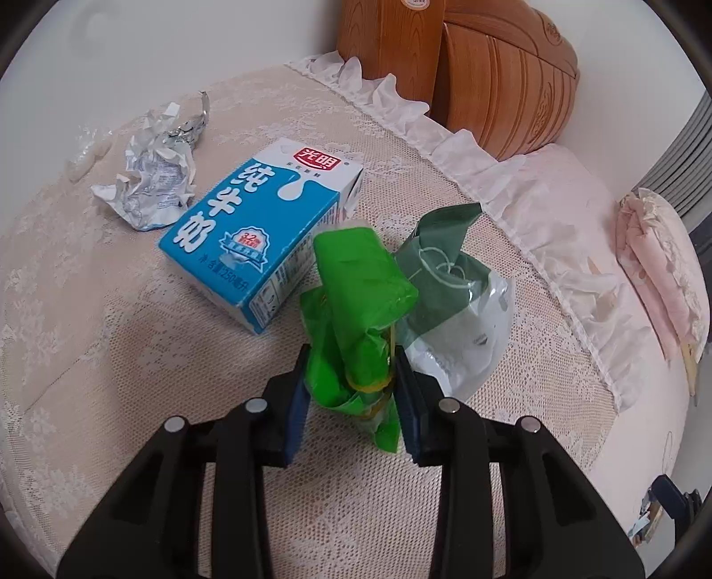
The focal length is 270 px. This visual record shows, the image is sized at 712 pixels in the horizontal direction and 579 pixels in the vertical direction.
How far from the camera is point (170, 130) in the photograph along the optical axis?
21.0 centimetres

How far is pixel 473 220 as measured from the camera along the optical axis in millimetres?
123

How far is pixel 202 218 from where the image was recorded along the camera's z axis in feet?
0.389

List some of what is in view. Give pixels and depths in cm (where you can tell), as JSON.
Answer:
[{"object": "milk carton", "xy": [263, 227], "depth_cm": 11.9}, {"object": "crumpled foil wrapper", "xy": [151, 182], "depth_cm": 14.5}, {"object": "lace-covered desk", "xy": [133, 356]}, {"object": "wooden headboard", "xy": [467, 67]}, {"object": "bright green bag", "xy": [356, 311], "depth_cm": 8.8}]

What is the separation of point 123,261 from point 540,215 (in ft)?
1.127

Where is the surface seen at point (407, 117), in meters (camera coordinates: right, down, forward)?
(0.061, -0.184, 0.247)

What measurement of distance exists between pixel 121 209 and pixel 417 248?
0.197 meters

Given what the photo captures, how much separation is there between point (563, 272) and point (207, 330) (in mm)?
261

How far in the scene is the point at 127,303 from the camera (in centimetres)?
13.6

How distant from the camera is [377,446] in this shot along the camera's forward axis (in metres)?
0.119

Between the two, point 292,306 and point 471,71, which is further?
point 471,71

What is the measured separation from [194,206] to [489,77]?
0.575 m

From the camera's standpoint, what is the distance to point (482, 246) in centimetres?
18.5

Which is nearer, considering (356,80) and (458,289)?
(458,289)

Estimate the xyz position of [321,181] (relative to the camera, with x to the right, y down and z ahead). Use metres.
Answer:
(-0.015, -0.057, 0.136)

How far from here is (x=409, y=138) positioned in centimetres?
23.3

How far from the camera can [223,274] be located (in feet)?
0.351

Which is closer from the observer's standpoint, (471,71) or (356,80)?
(356,80)
